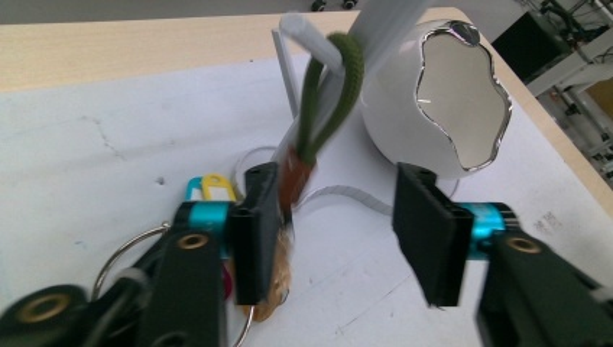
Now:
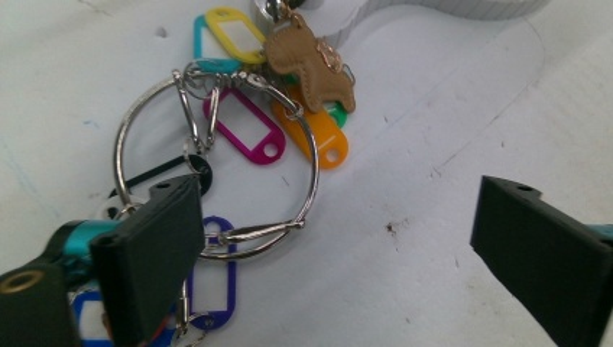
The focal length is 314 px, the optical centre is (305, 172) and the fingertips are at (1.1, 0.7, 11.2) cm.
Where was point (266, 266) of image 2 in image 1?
out of view
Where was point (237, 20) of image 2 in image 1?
[224, 188]
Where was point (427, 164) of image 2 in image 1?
[334, 322]
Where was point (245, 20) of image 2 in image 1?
[229, 189]
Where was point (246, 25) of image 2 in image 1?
[228, 192]
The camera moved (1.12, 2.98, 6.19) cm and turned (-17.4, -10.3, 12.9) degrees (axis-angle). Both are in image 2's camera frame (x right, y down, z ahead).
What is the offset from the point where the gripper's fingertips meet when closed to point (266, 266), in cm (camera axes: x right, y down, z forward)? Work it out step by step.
In image 1: out of view, so can't triangulate
Estimated depth ≈ 14.1 cm
Right of the camera = (x - centre x) × depth / focal length = (266 - 305) × 14.1 / 314 = -1.8 cm
Down from the camera = (y - centre y) × depth / focal length = (266 - 172) × 14.1 / 314 = 4.2 cm
Offset = (right, down, depth) - fingertips = (-1.8, 4.2, 14.1) - (1.1, 0.7, 11.2) = (-2.9, 3.5, 2.9) cm
Would the fingertips close on that exact spot? no
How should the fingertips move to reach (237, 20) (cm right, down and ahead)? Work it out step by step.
In image 1: (224, 188)
Lens distortion: small
Corrected for the turn = (224, 188) rotated by (17.4, 10.3, -12.9) degrees = (276, 104)
Disparity in y = 104 - 20 = 84 px
Pixels from centre = 104 - 172 = -68 px
Depth = (focal length × move down - pixels from centre × move ahead) / disparity = (314 × 2.98 - (-68) × 6.19) / 84 = (935.72 - (-420.92)) / 84 = 1356.64 / 84 = 16.2 cm
Right of the camera = (x - centre x) × depth / focal length = (237 - 305) × 16.2 / 314 = -3.5 cm
Down from the camera = (y - centre y) × depth / focal length = (20 - 172) × 16.2 / 314 = -7.8 cm
Offset = (right, down, depth) - fingertips = (-3.5, -7.8, 16.2) - (1.1, 0.7, 11.2) = (-4.6, -8.5, 5.0) cm
Would the fingertips close on that exact spot? no
